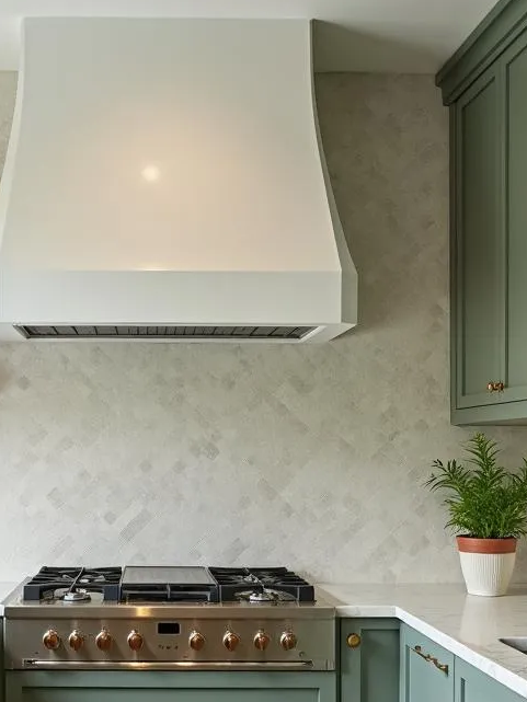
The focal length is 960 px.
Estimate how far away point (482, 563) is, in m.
2.936
